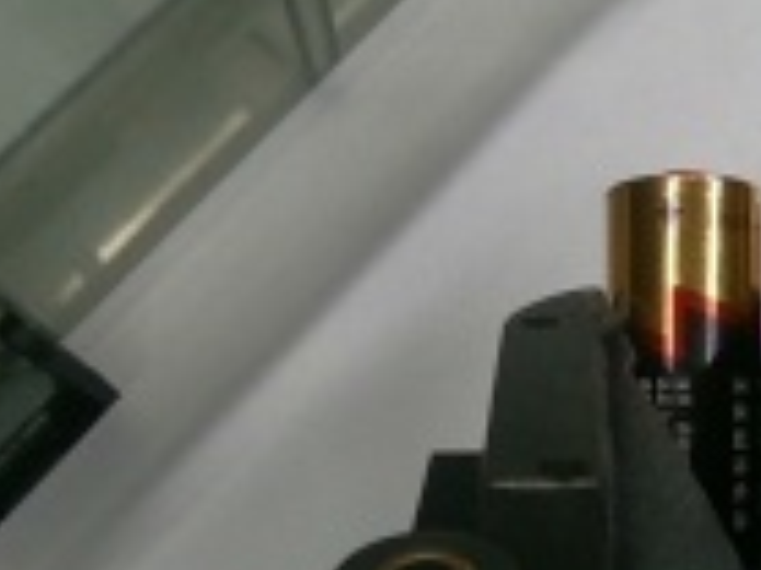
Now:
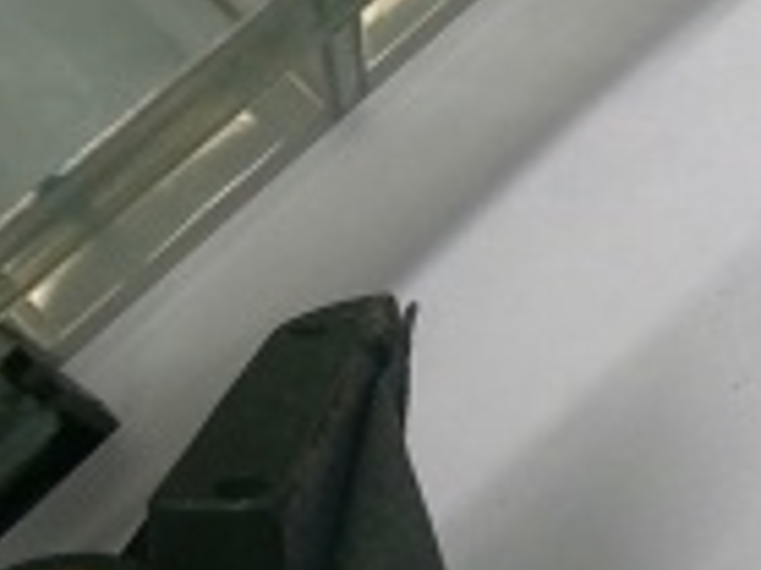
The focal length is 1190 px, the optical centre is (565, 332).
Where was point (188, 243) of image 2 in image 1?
[174, 214]
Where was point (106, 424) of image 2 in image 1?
[106, 393]
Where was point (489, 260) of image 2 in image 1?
[471, 211]
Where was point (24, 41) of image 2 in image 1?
[3, 35]
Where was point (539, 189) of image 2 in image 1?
[515, 139]
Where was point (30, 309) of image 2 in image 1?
[16, 273]
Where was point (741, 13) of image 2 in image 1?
out of view
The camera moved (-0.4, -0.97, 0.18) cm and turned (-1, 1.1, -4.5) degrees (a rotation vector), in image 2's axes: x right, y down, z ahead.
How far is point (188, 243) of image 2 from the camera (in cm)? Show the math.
Match in image 1: (174, 214)
Lens distortion: small
Without the rotation = (174, 214) rotated by (1, -1.1, 4.5) degrees = (159, 161)
Parallax in y = 161 - 243 = -82 px
Pixels from centre = 161 - 332 = -171 px
Depth = (focal length · move down - pixels from centre · move ahead) / parallax = (1190 · (-0.97) - (-171) · 0.18) / (-82) = (-1154.3 - (-30.78)) / (-82) = -1123.52 / (-82) = 13.7 cm
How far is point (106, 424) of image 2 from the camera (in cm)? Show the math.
Match in image 1: (106, 393)
Lens distortion: small
Without the rotation = (106, 393) rotated by (1, -1.1, 4.5) degrees = (77, 335)
Parallax in y = 335 - 424 = -89 px
Pixels from centre = 335 - 332 = 3 px
Depth = (focal length · move down - pixels from centre · move ahead) / parallax = (1190 · (-0.97) - 3 · 0.18) / (-89) = (-1154.3 - 0.54) / (-89) = -1154.84 / (-89) = 13.0 cm
